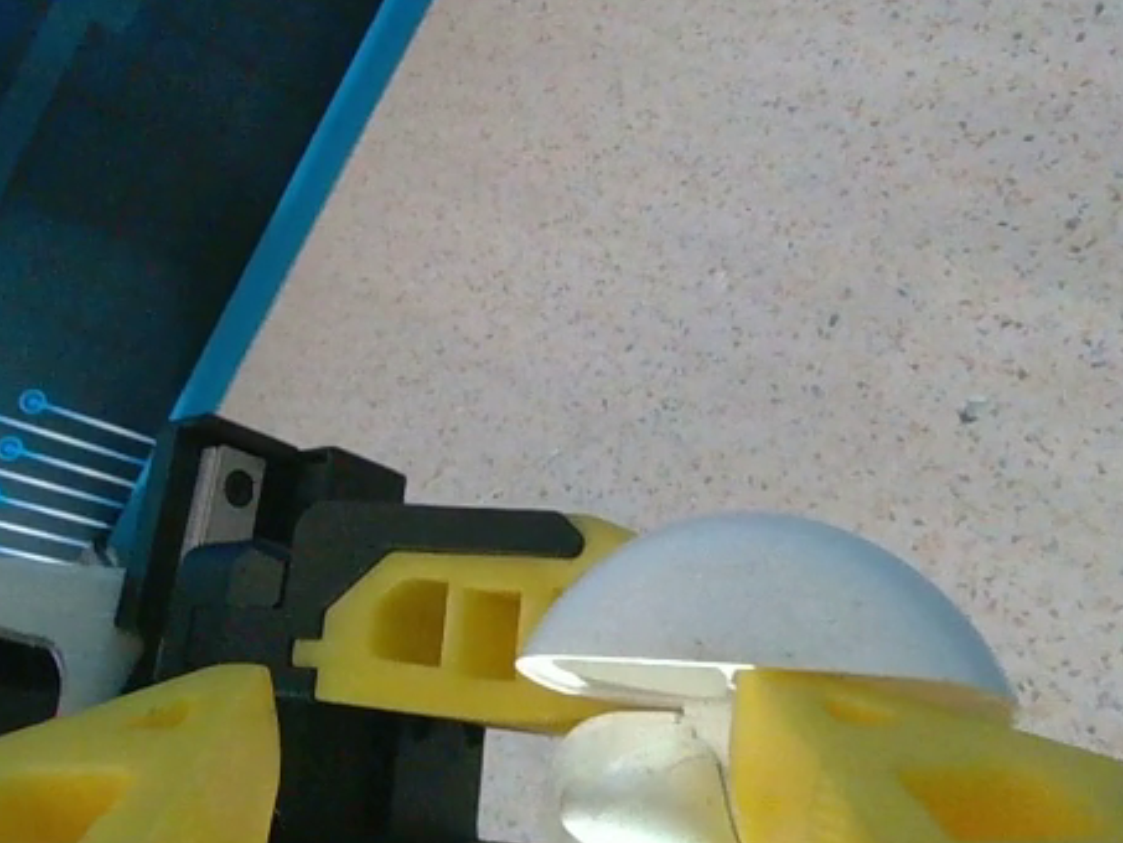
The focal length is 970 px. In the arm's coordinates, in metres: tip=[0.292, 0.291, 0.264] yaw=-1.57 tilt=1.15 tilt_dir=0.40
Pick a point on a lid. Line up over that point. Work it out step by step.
Lid: pixel (757, 601)
Going straight down, the gripper lands at: (606, 732)
Error right in the image ≈ 0.024 m
Error up in the image ≈ 0.007 m
Image right, in the arm's axes = (cos(yaw), sin(yaw)) = (cos(-1.57), sin(-1.57)) = (0.001, -1.000)
Image up, in the arm's axes = (-sin(yaw), cos(yaw)) = (1.000, 0.001)
Move = error right * image right + error up * image up = 0.024 * (0.001, -1.000) + 0.007 * (1.000, 0.001) = (0.007, -0.024) m
Target = tip + move = (0.292, 0.291) + (0.007, -0.024) = (0.299, 0.267) m
Length of the move = sqrt(0.007^2 + (-0.024)^2) = 0.025 m
Lined up already (within 0.02 m)? 0.025 >= 0.02, so no
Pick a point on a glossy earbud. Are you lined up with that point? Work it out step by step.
Glossy earbud: pixel (645, 816)
Going straight down, the gripper lands at: (606, 732)
Error right in the image ≈ 0.004 m
Error up in the image ≈ -0.009 m
Image right, in the arm's axes = (cos(yaw), sin(yaw)) = (cos(-1.57), sin(-1.57)) = (0.001, -1.000)
Image up, in the arm's axes = (-sin(yaw), cos(yaw)) = (1.000, 0.001)
Move = error right * image right + error up * image up = 0.004 * (0.001, -1.000) + (-0.009) * (1.000, 0.001) = (-0.009, -0.004) m
Target = tip + move = (0.292, 0.291) + (-0.009, -0.004) = (0.283, 0.287) m
Length of the move = sqrt((-0.009)^2 + (-0.004)^2) = 0.010 m
Lined up (within 0.02 m)? 0.010 < 0.02, so yes
